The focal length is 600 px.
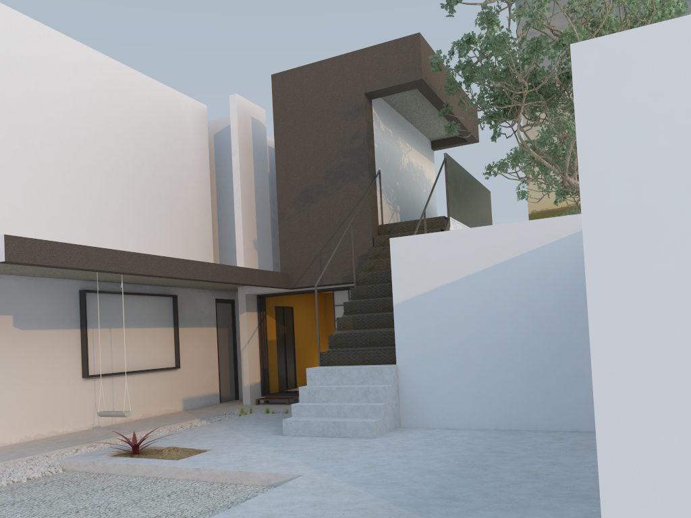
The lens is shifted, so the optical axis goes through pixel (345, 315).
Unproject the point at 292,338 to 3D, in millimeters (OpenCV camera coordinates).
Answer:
(-1105, 494, 12433)

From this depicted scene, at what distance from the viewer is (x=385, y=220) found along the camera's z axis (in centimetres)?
1012

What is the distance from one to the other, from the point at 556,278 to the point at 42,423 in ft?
22.4

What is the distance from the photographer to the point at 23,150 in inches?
317

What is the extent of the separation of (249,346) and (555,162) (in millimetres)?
6087

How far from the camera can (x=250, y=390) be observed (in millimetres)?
10938

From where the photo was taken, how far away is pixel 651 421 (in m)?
2.29

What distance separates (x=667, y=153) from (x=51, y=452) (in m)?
6.94

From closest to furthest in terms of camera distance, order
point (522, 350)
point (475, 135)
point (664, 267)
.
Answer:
1. point (664, 267)
2. point (522, 350)
3. point (475, 135)

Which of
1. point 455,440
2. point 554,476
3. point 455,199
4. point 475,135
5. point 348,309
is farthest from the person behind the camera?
point 475,135

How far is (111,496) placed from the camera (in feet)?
16.1

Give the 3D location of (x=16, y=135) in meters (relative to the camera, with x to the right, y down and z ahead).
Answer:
(-4.40, -2.40, 7.96)

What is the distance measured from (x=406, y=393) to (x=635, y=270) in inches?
190

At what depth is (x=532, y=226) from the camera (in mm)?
6379

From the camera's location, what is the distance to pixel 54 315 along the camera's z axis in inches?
327

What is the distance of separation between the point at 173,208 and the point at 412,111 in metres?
4.70

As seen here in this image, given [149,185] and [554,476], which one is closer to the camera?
[554,476]

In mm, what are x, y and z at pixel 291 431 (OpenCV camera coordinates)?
(-612, 1325, 6798)

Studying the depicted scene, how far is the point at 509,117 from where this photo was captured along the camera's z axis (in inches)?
339

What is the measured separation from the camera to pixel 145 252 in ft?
32.6

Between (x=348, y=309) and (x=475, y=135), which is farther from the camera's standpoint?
(x=475, y=135)

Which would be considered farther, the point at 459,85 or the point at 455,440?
the point at 459,85

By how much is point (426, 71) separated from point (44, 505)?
7982mm
